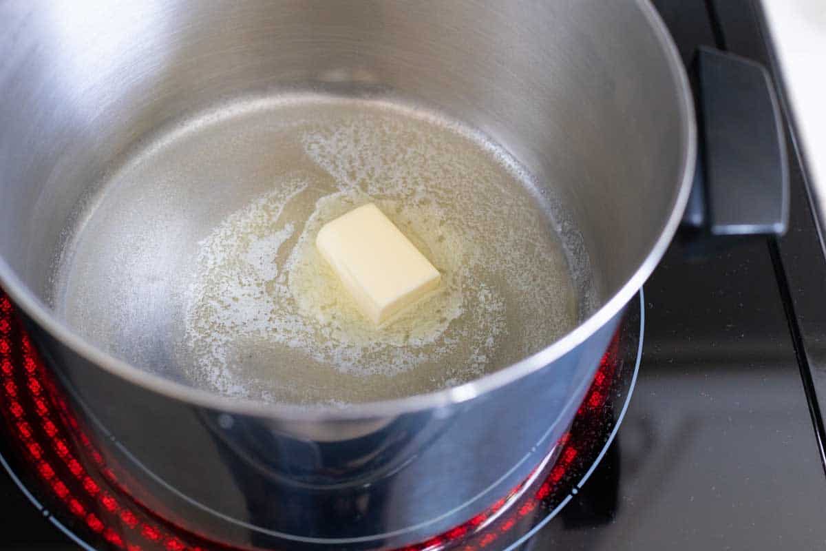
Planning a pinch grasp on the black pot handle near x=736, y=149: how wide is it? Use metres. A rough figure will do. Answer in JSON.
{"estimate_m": 0.03}
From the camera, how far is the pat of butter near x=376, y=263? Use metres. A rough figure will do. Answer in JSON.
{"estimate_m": 0.45}
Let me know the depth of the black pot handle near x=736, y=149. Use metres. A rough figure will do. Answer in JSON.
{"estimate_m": 0.41}
